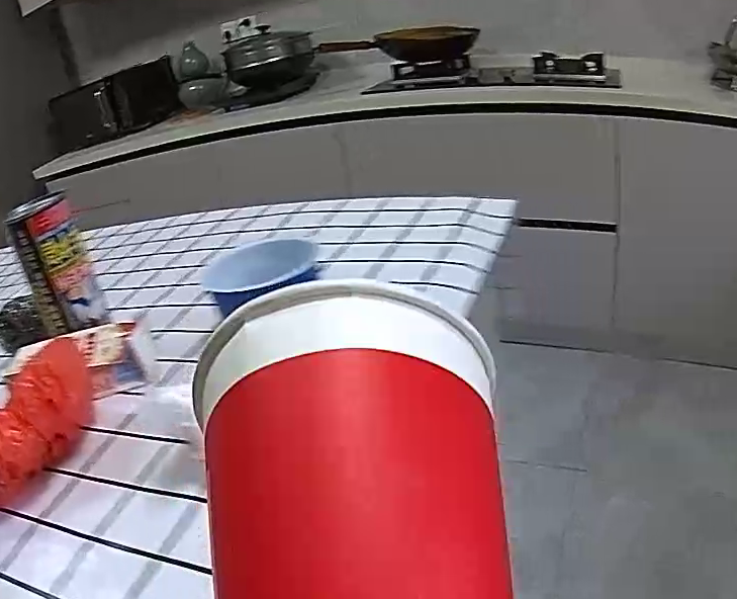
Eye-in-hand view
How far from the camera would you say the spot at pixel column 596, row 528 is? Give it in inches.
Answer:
48.8 in
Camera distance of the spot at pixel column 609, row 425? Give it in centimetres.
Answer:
154.4 cm
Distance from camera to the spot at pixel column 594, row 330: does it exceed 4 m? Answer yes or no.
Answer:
no
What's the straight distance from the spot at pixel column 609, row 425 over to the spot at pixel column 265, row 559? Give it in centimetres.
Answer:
161.9 cm
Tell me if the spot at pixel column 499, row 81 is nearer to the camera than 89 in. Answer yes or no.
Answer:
yes
